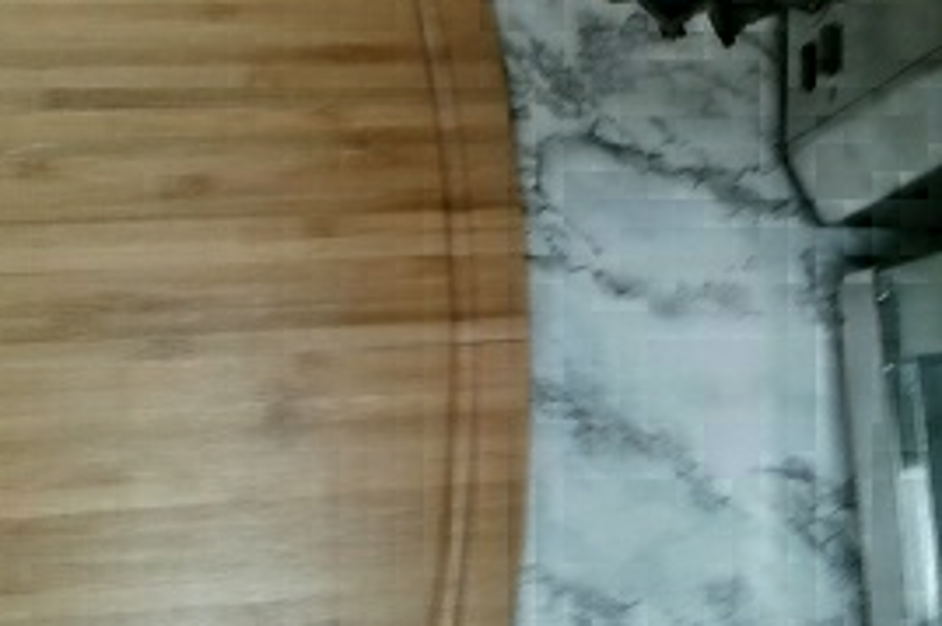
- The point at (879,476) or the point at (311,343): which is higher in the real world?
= point at (879,476)
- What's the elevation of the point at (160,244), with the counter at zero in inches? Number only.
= 0.7
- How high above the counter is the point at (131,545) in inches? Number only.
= 0.7
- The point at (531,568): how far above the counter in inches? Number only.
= 0.0
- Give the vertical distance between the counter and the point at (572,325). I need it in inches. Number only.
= 0.0
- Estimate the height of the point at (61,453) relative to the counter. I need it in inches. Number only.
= 0.7
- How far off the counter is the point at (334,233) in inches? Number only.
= 0.7
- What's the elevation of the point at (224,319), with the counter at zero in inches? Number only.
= 0.7
